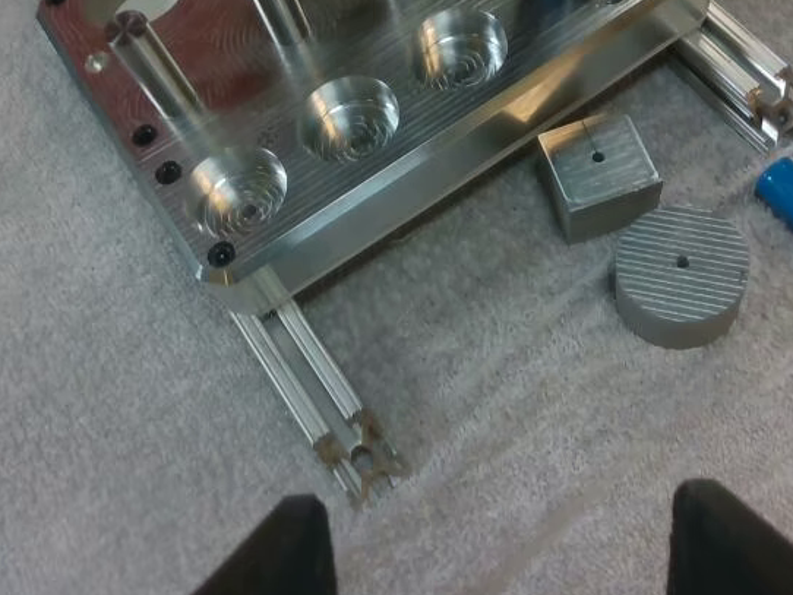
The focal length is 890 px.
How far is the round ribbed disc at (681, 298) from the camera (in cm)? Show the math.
Actual size: about 5.4 cm
Edge pixels: (681, 208), (681, 348)
Size in pixels = 348 - 208 = 140 px
Depth = focal length * actual size / size in pixels = 890 * 5.4 / 140 = 34.3 cm
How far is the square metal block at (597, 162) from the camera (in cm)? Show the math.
Actual size: about 4.6 cm
Edge pixels: (583, 120), (618, 226)
Size in pixels = sqrt((618 - 583)^2 + (226 - 120)^2) = 112 px
Depth = focal length * actual size / size in pixels = 890 * 4.6 / 112 = 36.6 cm
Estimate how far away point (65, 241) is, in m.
0.412
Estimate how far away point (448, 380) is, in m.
0.357
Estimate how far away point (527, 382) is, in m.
0.353
